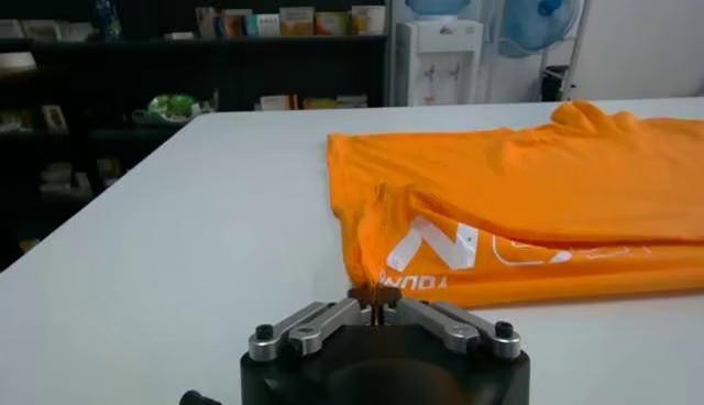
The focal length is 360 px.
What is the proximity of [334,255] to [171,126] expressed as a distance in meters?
1.69

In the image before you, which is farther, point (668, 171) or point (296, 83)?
point (296, 83)

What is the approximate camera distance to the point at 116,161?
192.7 centimetres

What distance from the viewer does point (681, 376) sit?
0.17 metres

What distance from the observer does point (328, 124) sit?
555 millimetres

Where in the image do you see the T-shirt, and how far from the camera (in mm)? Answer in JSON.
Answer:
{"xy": [517, 197], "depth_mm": 339}

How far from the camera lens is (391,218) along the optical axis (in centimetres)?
30.1

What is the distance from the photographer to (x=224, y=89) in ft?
5.96

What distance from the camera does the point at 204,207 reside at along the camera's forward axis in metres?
0.34

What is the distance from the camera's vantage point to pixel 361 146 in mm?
449

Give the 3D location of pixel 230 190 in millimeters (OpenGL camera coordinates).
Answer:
(-126, 15, -365)

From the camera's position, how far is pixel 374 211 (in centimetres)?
30.4

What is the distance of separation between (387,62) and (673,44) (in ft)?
5.02

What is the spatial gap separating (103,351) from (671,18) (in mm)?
2578

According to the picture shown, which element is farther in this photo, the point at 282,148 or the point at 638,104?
the point at 638,104

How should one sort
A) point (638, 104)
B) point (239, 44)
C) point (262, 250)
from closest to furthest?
point (262, 250) < point (638, 104) < point (239, 44)

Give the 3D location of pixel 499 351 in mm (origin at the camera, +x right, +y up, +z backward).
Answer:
(61, -62, -152)

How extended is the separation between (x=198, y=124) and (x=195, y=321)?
17.29 inches
